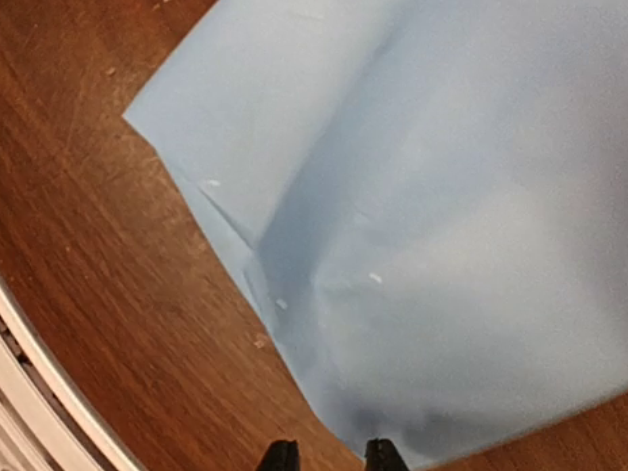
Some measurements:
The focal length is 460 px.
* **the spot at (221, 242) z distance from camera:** 131 millimeters
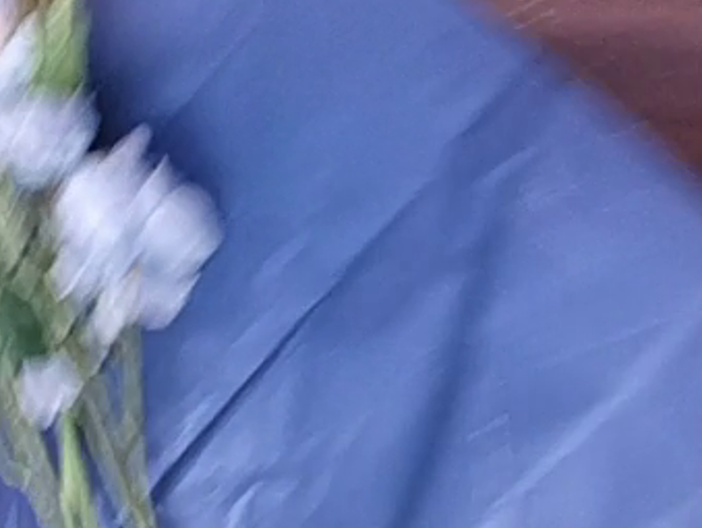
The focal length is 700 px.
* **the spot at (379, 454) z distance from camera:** 257 millimeters
